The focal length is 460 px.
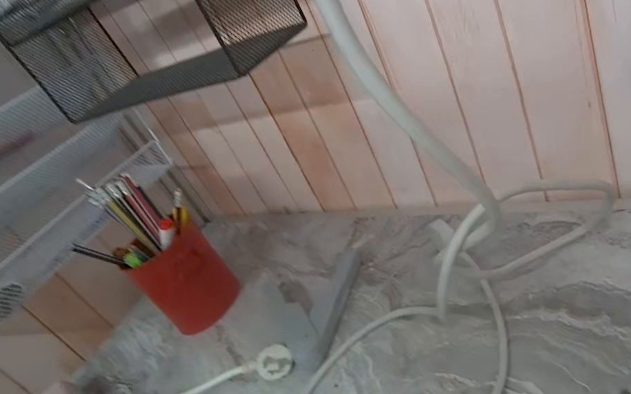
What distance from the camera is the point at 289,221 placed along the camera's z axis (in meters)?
0.758

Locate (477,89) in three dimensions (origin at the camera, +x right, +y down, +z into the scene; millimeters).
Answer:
(173, -108, 467)

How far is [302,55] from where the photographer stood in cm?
57.1

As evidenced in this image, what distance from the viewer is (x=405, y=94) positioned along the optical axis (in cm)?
52.2

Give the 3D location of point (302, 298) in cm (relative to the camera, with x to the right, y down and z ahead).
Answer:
(-1.1, 11.6, 59.1)

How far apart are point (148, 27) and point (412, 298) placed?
0.496 meters

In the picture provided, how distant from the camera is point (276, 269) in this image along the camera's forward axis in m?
0.669

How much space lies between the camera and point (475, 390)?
37.3cm

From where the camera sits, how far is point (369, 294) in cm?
52.8

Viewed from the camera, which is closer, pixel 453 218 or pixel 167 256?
pixel 453 218

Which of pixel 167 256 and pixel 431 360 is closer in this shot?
pixel 431 360

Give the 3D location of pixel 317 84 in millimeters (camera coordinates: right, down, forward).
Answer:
(6, -132, 586)

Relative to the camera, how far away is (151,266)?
59.5 cm

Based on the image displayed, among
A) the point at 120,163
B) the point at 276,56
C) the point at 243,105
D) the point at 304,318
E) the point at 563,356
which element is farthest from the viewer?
the point at 120,163

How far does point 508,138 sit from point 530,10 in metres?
0.135

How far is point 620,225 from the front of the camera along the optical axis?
1.322 ft

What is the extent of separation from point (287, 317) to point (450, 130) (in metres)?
0.270

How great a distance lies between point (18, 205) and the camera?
68.3 cm

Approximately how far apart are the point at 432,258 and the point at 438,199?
0.099 m

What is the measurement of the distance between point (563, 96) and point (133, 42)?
592mm

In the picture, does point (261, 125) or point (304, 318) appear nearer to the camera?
point (304, 318)

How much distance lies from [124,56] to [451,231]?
1.608 ft

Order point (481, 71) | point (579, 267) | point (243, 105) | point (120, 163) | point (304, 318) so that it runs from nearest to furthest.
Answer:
point (579, 267), point (481, 71), point (304, 318), point (243, 105), point (120, 163)
